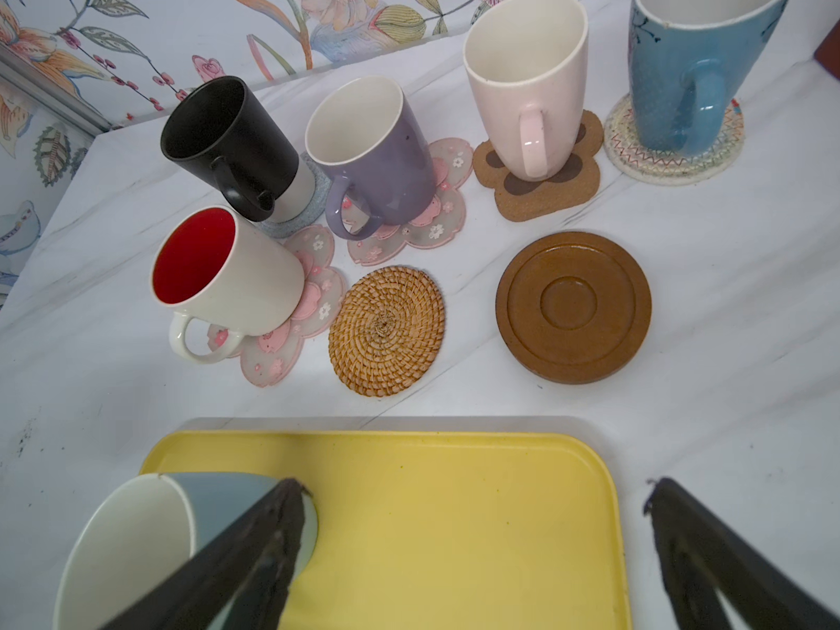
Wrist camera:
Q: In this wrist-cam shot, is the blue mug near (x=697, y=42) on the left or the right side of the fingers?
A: right
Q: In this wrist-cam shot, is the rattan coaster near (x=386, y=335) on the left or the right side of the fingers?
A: left
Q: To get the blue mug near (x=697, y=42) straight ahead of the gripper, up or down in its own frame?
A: up
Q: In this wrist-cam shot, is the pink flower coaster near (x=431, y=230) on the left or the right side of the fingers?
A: left
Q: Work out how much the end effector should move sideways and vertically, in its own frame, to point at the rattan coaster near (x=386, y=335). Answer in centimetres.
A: left: 6.9; down: 7.3
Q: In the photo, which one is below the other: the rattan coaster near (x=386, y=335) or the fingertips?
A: the fingertips
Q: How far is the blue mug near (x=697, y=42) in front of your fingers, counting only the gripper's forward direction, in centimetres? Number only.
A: 17.0
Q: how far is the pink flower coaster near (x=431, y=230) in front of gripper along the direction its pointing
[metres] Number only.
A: 0.255
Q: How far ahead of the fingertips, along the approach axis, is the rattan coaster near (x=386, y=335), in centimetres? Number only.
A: 19.0
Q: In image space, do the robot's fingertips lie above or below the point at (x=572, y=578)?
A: above
